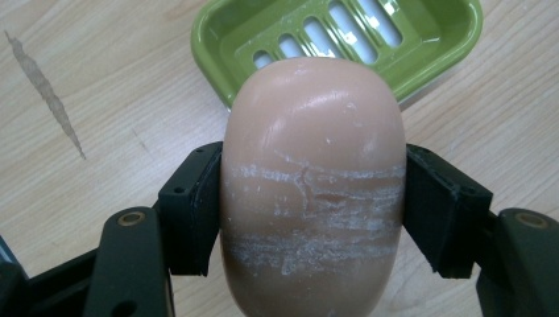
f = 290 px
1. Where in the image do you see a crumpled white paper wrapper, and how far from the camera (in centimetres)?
No crumpled white paper wrapper in this image.
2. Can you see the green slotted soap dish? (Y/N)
Y.
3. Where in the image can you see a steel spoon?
Not in view.
